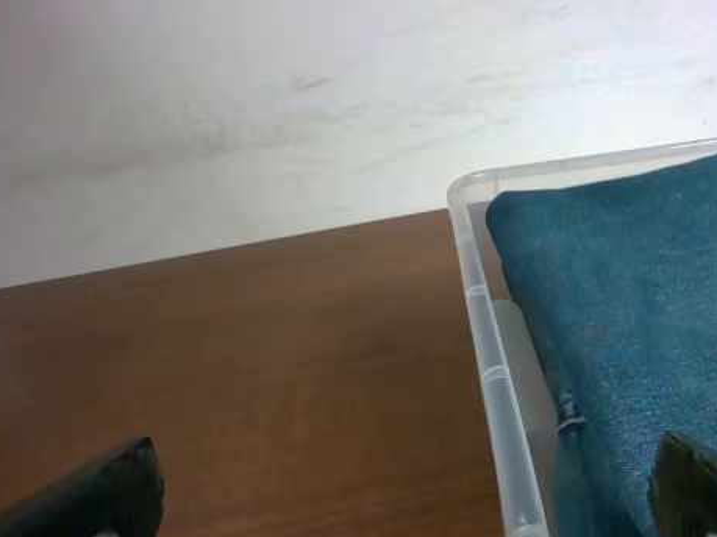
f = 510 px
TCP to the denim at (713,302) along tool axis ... 10.9 centimetres.
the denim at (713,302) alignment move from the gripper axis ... 12.2 centimetres to the right, 2.5 centimetres down.
